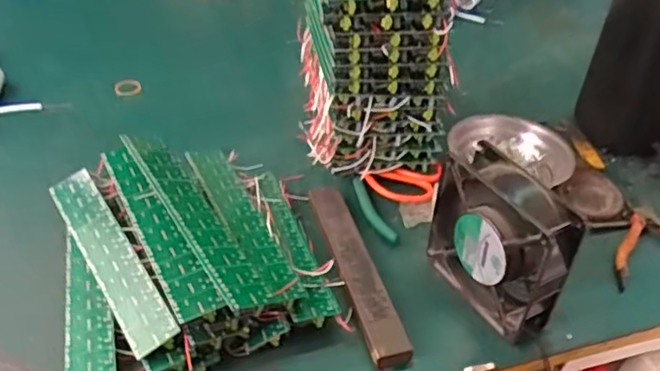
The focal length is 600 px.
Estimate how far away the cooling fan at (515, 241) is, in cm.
48.7
